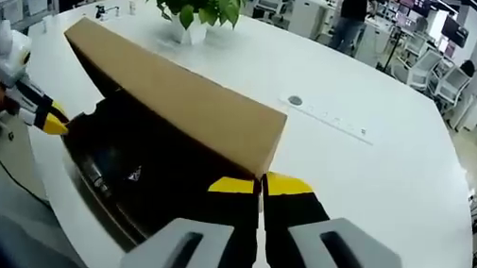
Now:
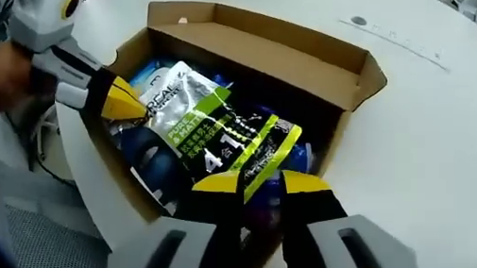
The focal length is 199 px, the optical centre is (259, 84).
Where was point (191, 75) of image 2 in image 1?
moved
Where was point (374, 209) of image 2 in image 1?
hidden
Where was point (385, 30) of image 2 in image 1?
[318, 109]
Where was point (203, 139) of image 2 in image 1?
moved
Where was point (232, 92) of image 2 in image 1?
moved
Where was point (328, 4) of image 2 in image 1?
[272, 81]
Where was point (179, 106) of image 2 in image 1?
moved
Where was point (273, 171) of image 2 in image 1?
hidden
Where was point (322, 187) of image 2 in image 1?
on the gripper
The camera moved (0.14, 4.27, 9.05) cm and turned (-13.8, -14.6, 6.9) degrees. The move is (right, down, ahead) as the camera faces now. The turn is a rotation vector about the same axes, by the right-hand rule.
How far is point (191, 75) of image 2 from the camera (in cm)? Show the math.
Same point in image 1: it moved, so can't triangulate
Depth ≈ 20.2 cm
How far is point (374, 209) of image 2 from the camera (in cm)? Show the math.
Same point in image 1: hidden, so can't triangulate
Depth ≈ 15.6 cm
